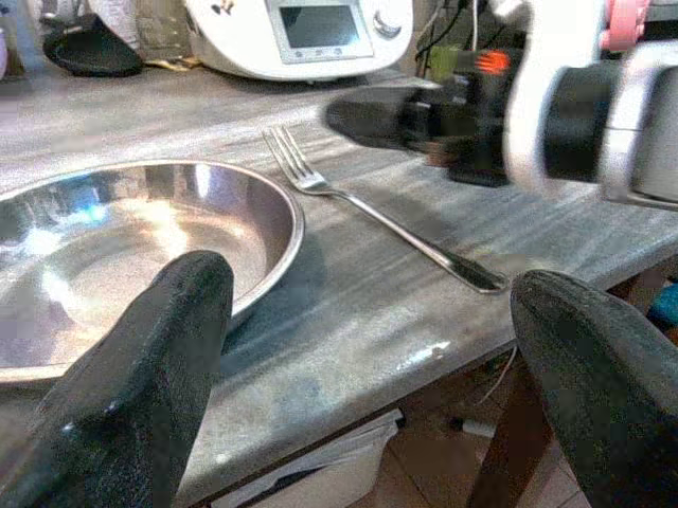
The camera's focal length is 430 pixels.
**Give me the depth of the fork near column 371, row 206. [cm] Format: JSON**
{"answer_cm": 26.4}

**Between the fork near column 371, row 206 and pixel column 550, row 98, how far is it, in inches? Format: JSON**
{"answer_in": 5.3}

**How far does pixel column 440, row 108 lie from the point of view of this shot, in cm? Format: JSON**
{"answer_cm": 17.4}

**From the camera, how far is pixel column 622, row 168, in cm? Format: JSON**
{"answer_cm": 13.1}

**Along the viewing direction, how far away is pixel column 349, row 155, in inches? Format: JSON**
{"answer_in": 13.3}

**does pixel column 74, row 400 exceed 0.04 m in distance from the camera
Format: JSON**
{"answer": true}

